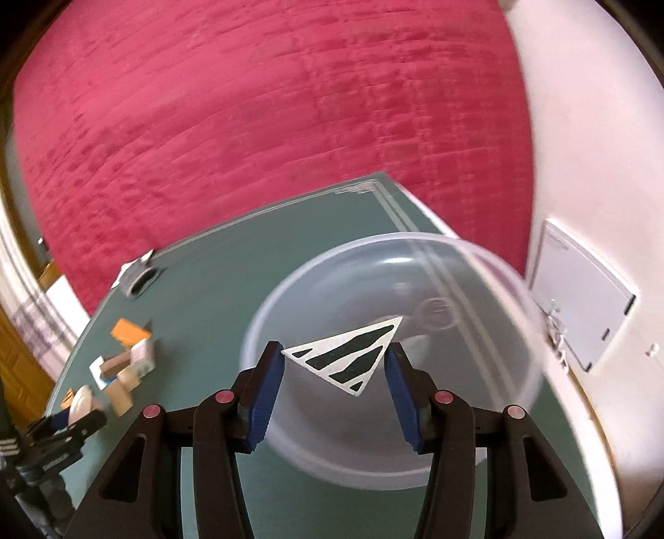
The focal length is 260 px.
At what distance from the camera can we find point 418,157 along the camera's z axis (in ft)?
1.726

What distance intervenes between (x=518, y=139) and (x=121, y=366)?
0.964 m

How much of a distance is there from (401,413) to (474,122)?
2.194 ft

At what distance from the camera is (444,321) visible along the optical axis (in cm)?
19.6

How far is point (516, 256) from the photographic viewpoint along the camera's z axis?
705 mm

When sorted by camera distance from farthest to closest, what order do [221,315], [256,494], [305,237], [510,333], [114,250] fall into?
[114,250] > [305,237] > [221,315] > [510,333] > [256,494]

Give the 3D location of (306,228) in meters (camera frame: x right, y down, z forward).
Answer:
(-0.041, -0.085, 0.406)

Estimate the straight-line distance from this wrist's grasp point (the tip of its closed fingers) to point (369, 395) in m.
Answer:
0.065

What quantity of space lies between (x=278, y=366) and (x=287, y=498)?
0.105m

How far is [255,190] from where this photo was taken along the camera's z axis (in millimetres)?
547

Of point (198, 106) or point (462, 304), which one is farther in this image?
point (198, 106)

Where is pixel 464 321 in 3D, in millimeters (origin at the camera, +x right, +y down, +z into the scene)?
(109, 34, 190)

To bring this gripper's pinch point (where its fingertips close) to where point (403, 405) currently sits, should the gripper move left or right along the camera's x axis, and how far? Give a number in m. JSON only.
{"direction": "right", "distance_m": 0.025}

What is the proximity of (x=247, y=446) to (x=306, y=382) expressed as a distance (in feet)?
0.420

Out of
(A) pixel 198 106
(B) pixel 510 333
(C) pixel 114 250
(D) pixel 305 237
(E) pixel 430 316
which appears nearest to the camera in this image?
(B) pixel 510 333

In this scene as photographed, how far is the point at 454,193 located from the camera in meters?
0.573

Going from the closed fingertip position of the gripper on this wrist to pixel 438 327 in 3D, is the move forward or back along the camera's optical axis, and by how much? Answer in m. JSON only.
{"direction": "forward", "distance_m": 0.065}

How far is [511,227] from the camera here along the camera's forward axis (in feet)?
2.102

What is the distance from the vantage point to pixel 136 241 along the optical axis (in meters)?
0.568

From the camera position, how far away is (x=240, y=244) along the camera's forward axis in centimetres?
43.0

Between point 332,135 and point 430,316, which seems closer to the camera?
point 430,316

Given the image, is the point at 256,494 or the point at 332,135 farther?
the point at 332,135

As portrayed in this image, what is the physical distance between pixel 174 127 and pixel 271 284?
477mm

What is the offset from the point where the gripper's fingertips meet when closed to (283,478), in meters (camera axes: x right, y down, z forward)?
(-0.034, 0.096, 0.003)

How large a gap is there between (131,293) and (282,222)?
342 mm

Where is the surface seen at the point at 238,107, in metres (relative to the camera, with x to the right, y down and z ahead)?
(-0.203, -0.372, 0.431)

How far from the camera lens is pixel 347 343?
0.115 m
